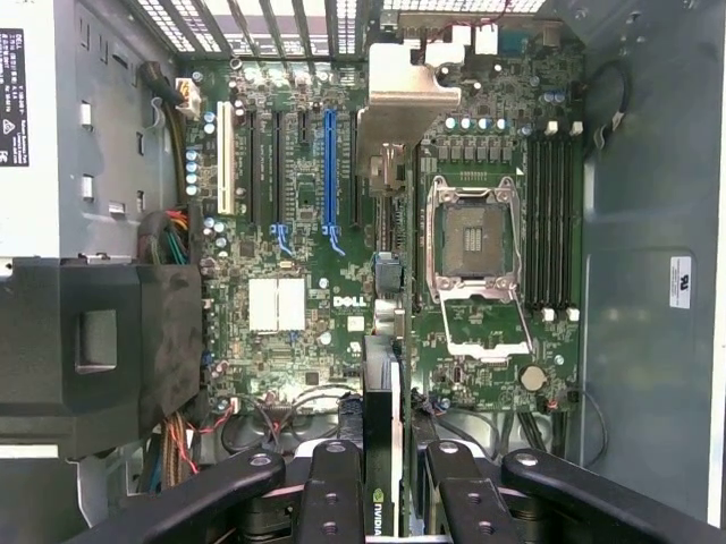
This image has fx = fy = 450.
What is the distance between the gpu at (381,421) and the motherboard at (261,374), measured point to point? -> Best guess: 249 millimetres.
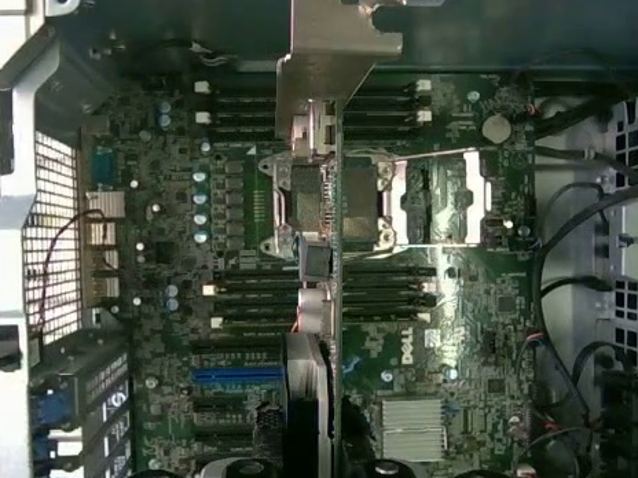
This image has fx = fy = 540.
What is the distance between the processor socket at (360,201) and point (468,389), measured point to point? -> Best guess: 154 millimetres.
